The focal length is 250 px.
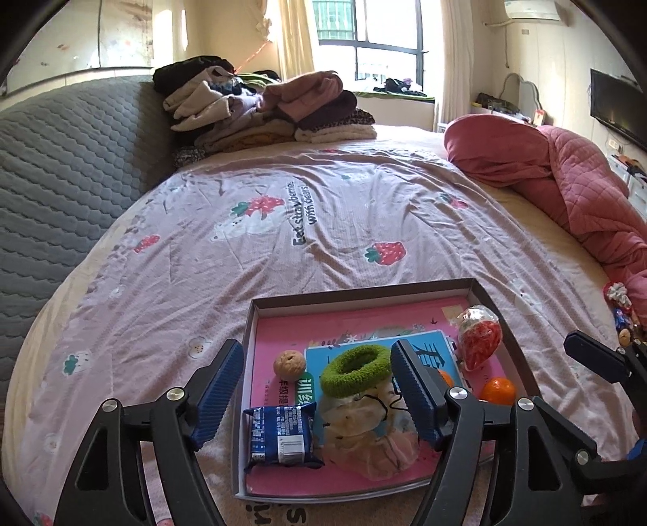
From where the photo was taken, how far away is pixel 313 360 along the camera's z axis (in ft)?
0.857

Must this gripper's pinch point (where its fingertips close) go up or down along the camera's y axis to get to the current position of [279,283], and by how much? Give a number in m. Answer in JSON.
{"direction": "up", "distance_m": 0.027}

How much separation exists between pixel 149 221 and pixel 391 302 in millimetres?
590

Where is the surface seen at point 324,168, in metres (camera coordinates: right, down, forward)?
(0.014, -0.310, 0.664)

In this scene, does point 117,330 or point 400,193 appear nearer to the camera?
point 117,330

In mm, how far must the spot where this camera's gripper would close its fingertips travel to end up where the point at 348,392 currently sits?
83

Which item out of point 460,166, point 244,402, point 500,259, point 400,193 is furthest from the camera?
point 460,166

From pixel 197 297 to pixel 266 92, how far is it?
1.043 meters

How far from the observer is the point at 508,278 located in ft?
1.074

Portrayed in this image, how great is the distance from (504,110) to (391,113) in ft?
4.576

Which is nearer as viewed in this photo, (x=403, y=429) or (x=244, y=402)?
(x=403, y=429)

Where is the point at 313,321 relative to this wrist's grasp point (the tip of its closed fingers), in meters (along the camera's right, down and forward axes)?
(-0.007, 0.019, 0.170)

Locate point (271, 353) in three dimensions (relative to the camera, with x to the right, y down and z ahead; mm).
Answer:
(-55, 86, 270)

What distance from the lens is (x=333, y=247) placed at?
40.2 centimetres

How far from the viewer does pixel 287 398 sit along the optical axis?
229mm

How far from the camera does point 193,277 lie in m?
0.363

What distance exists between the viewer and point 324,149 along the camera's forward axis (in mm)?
852

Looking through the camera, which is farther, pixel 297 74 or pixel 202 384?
pixel 297 74

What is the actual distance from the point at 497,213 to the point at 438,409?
1.836ft

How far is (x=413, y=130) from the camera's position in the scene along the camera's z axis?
1.238 meters

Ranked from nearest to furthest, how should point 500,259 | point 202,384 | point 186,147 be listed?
1. point 202,384
2. point 500,259
3. point 186,147

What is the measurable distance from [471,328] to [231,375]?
0.234m

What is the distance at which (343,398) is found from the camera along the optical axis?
0.610 ft

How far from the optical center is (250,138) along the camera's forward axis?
39.02 inches

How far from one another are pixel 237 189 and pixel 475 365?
24.31 inches

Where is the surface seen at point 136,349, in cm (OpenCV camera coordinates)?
(-24.9, 9.8, 26.2)

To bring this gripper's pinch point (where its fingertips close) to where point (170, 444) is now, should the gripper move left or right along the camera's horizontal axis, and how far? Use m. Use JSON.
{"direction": "left", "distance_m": 0.042}
